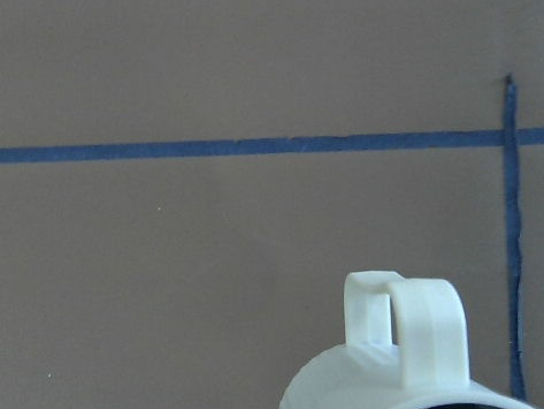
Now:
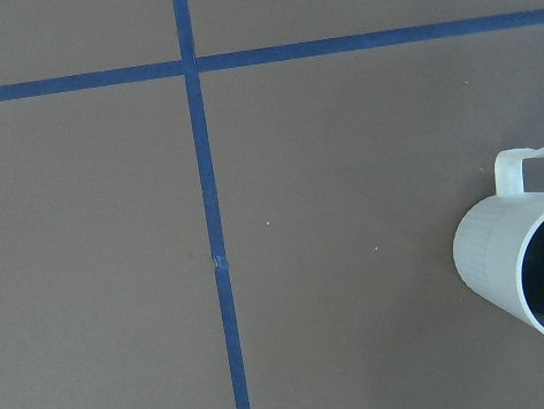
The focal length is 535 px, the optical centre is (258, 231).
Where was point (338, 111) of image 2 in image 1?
[18, 225]
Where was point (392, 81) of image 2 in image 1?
[78, 199]
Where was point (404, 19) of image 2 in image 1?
[95, 135]
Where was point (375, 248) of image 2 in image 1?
[46, 377]
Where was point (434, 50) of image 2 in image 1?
[125, 171]
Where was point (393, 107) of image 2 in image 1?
[77, 228]
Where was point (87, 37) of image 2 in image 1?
out of view
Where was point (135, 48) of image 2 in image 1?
out of view
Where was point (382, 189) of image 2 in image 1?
[58, 314]
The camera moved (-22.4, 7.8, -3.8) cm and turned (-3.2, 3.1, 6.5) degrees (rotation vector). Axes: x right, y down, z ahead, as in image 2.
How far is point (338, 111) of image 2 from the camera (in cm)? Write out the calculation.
Match in image 1: (18, 225)
Lens distortion: small
Corrected for the turn = (18, 225) rotated by (3.2, -3.1, -6.5) degrees = (-19, 224)
Shift in x = -19 - 338 = -357 px
Pixels from centre = -19 - 258 = -277 px
Depth = (focal length · move right - pixels from centre · move ahead) / shift = (535 · (-22.4) - (-277) · (-3.8)) / (-357) = (-11984 - 1052.6) / (-357) = -13036.6 / (-357) = 36.5 cm
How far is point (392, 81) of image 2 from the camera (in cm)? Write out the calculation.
Match in image 1: (78, 199)
Lens distortion: small
Corrected for the turn = (78, 199) rotated by (3.2, -3.1, -6.5) degrees = (40, 191)
Shift in x = 40 - 392 = -352 px
Pixels from centre = 40 - 258 = -218 px
Depth = (focal length · move right - pixels from centre · move ahead) / shift = (535 · (-22.4) - (-218) · (-3.8)) / (-352) = (-11984 - 828.4) / (-352) = -12812.4 / (-352) = 36.4 cm
